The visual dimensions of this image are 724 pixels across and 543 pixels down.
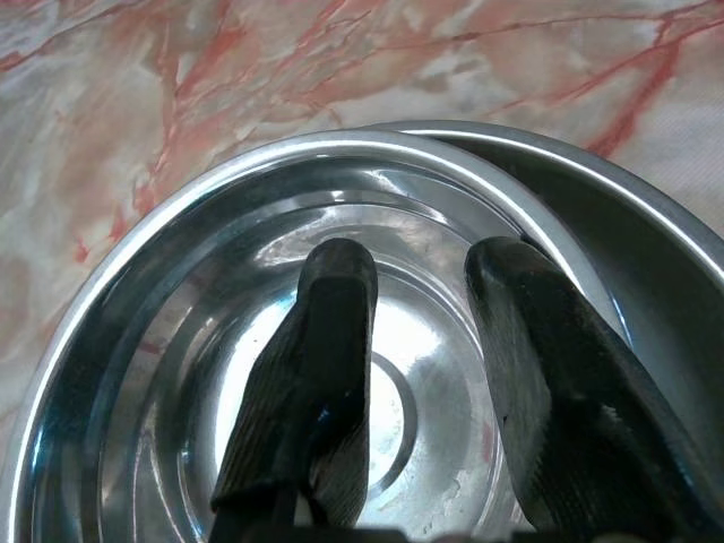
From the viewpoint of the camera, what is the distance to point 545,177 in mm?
136

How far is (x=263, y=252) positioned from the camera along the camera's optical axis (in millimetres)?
162

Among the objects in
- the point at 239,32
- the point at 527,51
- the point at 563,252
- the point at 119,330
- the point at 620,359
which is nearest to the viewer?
the point at 620,359

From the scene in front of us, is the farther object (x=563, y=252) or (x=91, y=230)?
(x=91, y=230)

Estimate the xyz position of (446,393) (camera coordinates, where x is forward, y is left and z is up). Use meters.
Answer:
(0.133, -0.024, -0.037)

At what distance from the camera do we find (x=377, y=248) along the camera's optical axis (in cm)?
15.4

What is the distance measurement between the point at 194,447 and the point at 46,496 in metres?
0.041

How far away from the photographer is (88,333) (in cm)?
13.6

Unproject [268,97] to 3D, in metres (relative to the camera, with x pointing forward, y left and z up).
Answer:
(0.246, 0.052, 0.092)

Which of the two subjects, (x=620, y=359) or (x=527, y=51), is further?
(x=527, y=51)

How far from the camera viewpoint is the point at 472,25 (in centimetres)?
21.8

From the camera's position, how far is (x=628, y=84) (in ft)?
0.568

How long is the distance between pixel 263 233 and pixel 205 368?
53 millimetres

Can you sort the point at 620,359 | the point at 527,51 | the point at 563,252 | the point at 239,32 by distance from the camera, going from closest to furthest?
1. the point at 620,359
2. the point at 563,252
3. the point at 527,51
4. the point at 239,32

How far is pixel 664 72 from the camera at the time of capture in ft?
0.560

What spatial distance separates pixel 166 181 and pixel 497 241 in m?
0.206

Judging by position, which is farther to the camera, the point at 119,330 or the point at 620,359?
the point at 119,330

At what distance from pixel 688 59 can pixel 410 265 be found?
0.134 metres

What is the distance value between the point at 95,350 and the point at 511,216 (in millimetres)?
128

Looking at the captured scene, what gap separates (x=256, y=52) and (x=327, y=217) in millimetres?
171

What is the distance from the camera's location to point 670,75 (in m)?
0.169

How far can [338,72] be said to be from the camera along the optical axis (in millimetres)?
235

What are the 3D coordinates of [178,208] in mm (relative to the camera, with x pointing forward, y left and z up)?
(148, 61, 19)
